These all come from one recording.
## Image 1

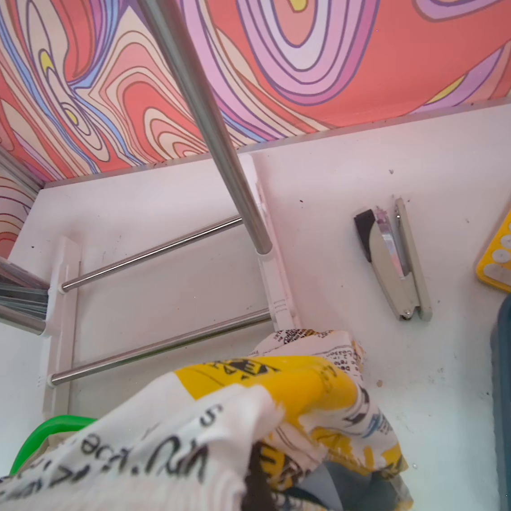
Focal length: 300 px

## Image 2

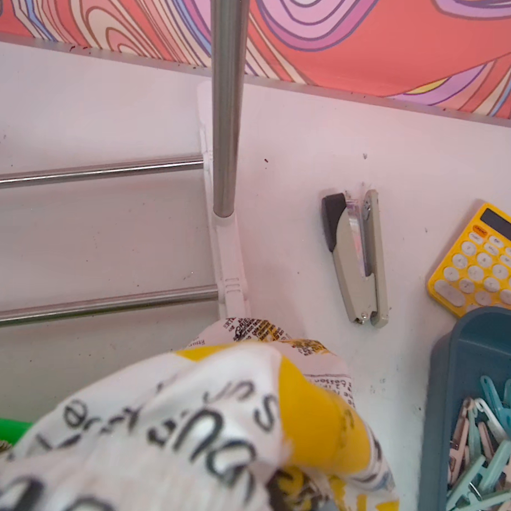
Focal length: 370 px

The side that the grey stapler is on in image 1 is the right.
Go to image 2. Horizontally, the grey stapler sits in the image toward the right.
